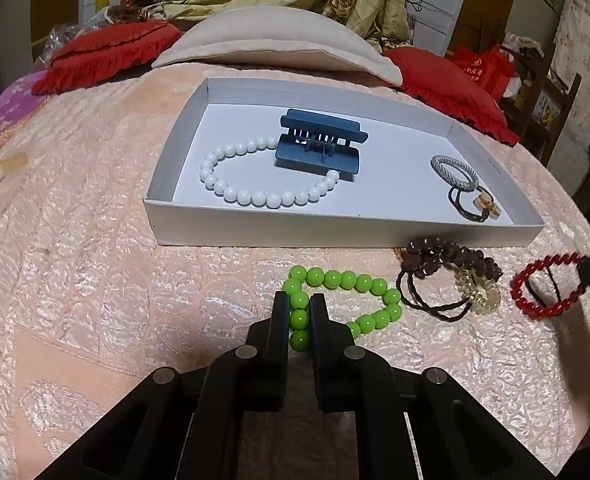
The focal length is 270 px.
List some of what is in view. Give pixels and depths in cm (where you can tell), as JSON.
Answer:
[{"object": "pink bedspread", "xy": [84, 259], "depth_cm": 12.1}, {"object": "green bracelet", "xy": [344, 281]}]

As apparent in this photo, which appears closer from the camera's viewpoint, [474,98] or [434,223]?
[434,223]

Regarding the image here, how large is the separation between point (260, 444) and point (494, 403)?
0.431 feet

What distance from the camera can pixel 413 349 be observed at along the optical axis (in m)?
0.122

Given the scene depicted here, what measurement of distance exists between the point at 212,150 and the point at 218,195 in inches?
2.27

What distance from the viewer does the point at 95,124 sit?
20.0 cm

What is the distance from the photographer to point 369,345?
0.396 ft

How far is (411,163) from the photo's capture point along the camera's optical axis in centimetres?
24.4

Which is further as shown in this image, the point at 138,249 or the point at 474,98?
the point at 474,98

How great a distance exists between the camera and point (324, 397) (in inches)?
2.55

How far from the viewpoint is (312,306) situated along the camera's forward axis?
0.109 m

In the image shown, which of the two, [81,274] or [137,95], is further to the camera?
[137,95]

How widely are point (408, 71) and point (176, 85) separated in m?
0.460

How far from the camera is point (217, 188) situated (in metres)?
0.169

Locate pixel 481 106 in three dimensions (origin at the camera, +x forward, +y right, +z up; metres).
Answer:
(0.418, 0.399, 0.286)

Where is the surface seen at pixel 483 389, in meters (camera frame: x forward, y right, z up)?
(0.107, 0.108, -0.086)

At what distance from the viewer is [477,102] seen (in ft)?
1.369

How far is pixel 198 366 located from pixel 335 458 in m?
0.072
